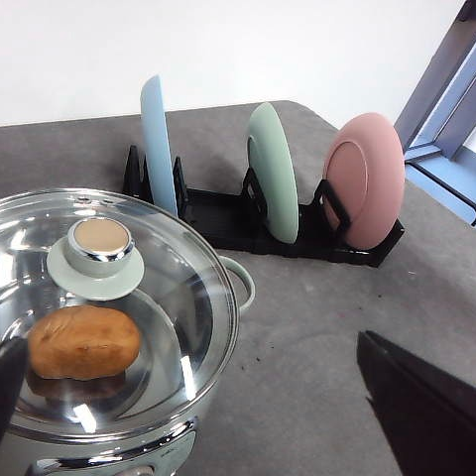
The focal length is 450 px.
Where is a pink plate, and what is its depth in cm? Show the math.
Pixel: (363, 171)
Edges: (349, 122), (387, 235)
Apparent span = √((387 − 349)² + (235 − 122)²) = 119 px
True span ≈ 17.4 cm
Depth = focal length × true span / apparent span = 450 × 17.4 / 119 = 65.8 cm
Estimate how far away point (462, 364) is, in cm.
60.6
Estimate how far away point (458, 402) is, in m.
0.086
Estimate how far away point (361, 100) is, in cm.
139.8
